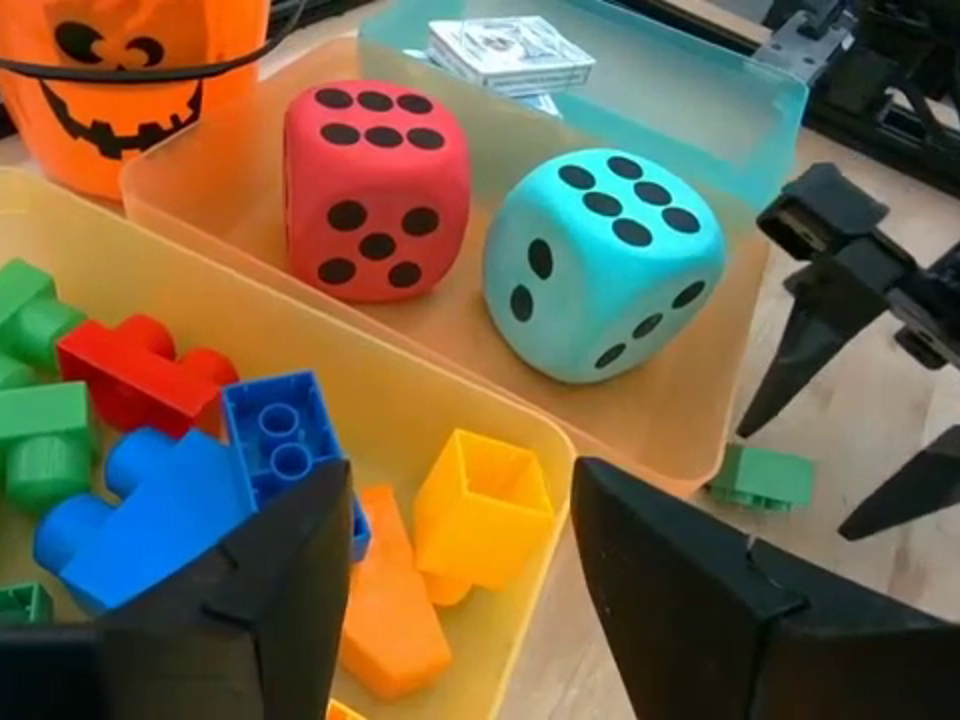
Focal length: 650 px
Query: When the red brick seen at column 145, row 369 is dragged toward the photo's centre, which side of it leads, right or left?
Result: right
Query: Pick the item nearer the photo's right edge: the blue brick seen at column 287, row 445 or the yellow brick seen at column 483, row 513?
Result: the yellow brick
Query: Imagine showing someone this image flipped left-to-right; which object would they see farther right, the red brick seen at column 145, row 369 or the yellow brick seen at column 483, row 513?
Result: the red brick
Query: As the wrist camera sees it, which direction, left or right, takes the gripper away from contact with the blue brick seen at column 287, row 445?
Result: right
